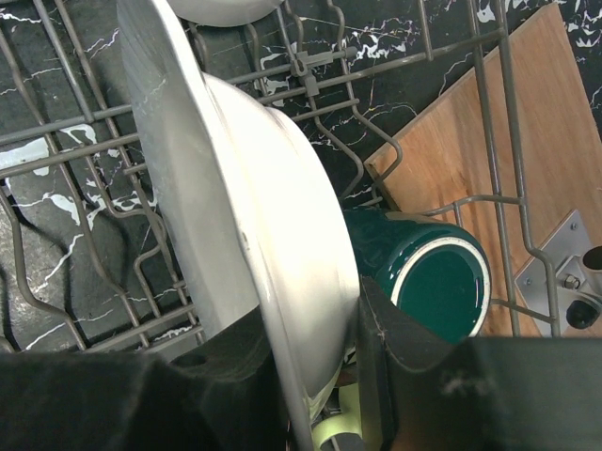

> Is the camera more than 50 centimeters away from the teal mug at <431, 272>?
no
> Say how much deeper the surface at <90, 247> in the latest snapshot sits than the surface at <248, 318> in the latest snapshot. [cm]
The surface at <90, 247> in the latest snapshot sits deeper in the scene than the surface at <248, 318> in the latest snapshot, by 13.0 centimeters.
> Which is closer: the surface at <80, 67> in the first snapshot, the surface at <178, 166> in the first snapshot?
Comparing the surface at <80, 67> in the first snapshot with the surface at <178, 166> in the first snapshot, the nearer to the camera is the surface at <178, 166> in the first snapshot.
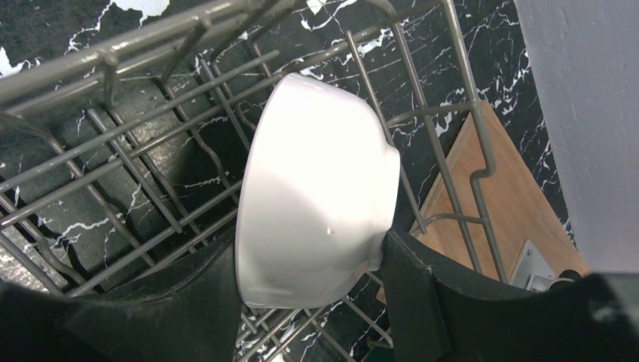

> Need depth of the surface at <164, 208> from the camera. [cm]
Relative to the camera, the surface at <164, 208> sits at a depth of 18.0 centimeters.
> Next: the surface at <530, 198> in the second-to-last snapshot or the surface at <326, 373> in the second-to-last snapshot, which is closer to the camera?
Of the surface at <530, 198> in the second-to-last snapshot and the surface at <326, 373> in the second-to-last snapshot, the lower depth value goes to the surface at <326, 373> in the second-to-last snapshot.
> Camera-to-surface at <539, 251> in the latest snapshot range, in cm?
The distance between the lens and the surface at <539, 251> in the latest snapshot is 40.5 centimeters.
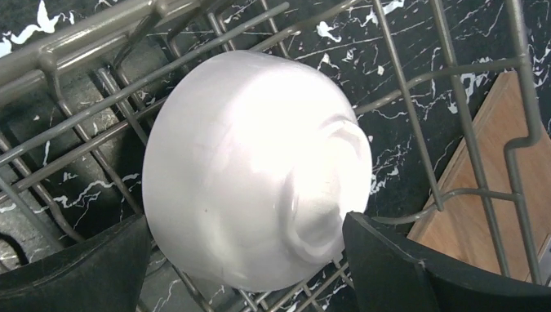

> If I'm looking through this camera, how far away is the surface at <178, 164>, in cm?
The distance between the lens and the surface at <178, 164> is 12.7 centimeters.
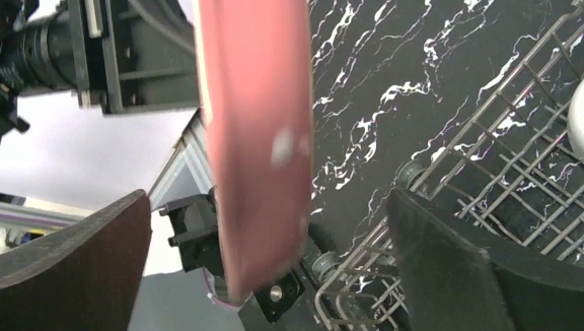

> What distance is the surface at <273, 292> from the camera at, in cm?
From the look of it, the surface at <273, 292> is 58.7 centimeters from the camera.
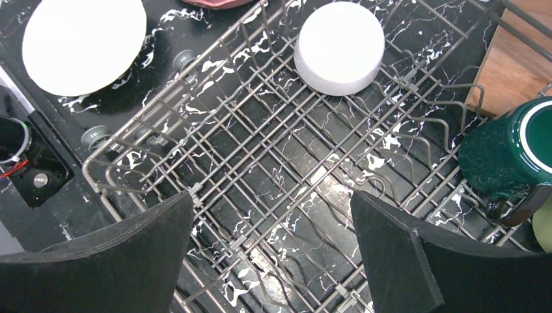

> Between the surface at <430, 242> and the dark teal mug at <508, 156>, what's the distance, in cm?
The actual distance between the surface at <430, 242> and the dark teal mug at <508, 156> is close to 24.1 centimeters.
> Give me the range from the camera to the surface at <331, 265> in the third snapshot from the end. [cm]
The surface at <331, 265> in the third snapshot from the end lies at roughly 24.9 centimeters from the camera.
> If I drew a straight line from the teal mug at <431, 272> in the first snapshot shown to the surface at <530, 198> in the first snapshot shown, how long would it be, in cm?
Between the teal mug at <431, 272> in the first snapshot shown and the surface at <530, 198> in the first snapshot shown, the distance is 19.5 centimeters.
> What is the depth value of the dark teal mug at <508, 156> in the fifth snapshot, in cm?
The z-distance from the camera to the dark teal mug at <508, 156> in the fifth snapshot is 25.0 centimeters.
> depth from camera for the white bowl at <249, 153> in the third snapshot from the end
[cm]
The distance between the camera and the white bowl at <249, 153> in the third snapshot from the end comes out to 12.1 centimeters.
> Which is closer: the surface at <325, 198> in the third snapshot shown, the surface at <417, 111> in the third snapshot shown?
Looking at the surface at <325, 198> in the third snapshot shown and the surface at <417, 111> in the third snapshot shown, what sits nearer the lens is the surface at <325, 198> in the third snapshot shown.
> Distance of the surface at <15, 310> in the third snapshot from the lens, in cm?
The camera sees the surface at <15, 310> in the third snapshot at a depth of 6.0 centimeters.
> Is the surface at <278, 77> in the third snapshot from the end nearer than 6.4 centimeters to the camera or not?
no
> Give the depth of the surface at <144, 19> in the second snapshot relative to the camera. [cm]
From where the picture was taken, the surface at <144, 19> in the second snapshot is about 17.1 centimeters away.
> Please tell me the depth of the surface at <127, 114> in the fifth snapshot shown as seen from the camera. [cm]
The range from the camera to the surface at <127, 114> in the fifth snapshot shown is 39.3 centimeters.
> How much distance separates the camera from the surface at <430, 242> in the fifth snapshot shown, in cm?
The estimated depth of the surface at <430, 242> in the fifth snapshot shown from the camera is 7.7 centimeters.
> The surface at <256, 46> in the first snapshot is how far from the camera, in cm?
The picture puts the surface at <256, 46> in the first snapshot at a depth of 24.0 centimeters.
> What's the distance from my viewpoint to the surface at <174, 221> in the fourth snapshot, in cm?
Along the camera's viewing axis, the surface at <174, 221> in the fourth snapshot is 52.5 centimeters out.
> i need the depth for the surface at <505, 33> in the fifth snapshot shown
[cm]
Measured from the camera, the surface at <505, 33> in the fifth snapshot shown is 34.4 centimeters away.
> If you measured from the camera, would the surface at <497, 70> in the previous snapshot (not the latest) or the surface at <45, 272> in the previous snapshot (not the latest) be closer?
Between the surface at <497, 70> in the previous snapshot (not the latest) and the surface at <45, 272> in the previous snapshot (not the latest), the lens is nearest to the surface at <45, 272> in the previous snapshot (not the latest).
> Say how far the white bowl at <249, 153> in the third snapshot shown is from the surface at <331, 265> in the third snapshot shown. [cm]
The straight-line distance between the white bowl at <249, 153> in the third snapshot shown and the surface at <331, 265> in the third snapshot shown is 15.8 centimeters.
